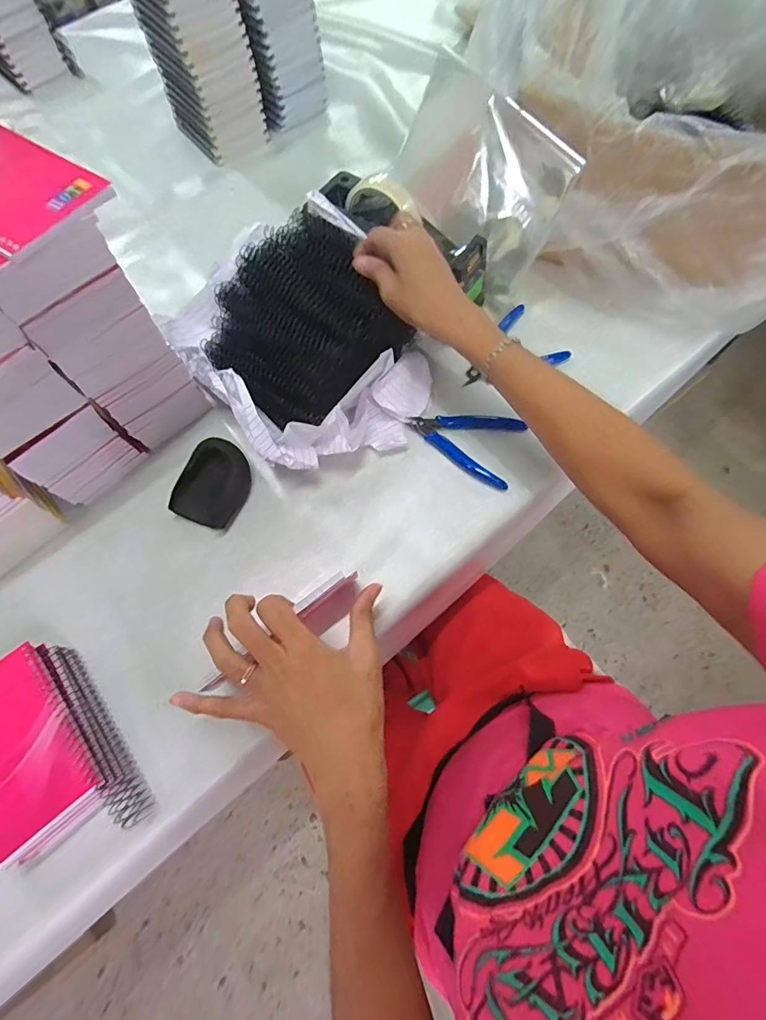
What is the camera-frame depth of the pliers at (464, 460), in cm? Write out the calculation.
Edges: (409, 420), (507, 490)
Real size parallel to the image plane ≈ 12.7 cm
Size in pixels = √((507 - 409)² + (490 - 420)²) = 120 px
Focal length ≈ 450 px
Depth = focal length × real size / size in pixels = 450 × 12.7 / 120 = 47.6 cm
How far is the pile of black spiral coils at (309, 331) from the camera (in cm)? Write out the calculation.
Edges: (210, 363), (358, 241)
Real size parallel to the image plane ≈ 19.2 cm
Size in pixels = √((358 - 210)² + (363 - 241)²) = 192 px
Depth = focal length × real size / size in pixels = 450 × 19.2 / 192 = 45.0 cm
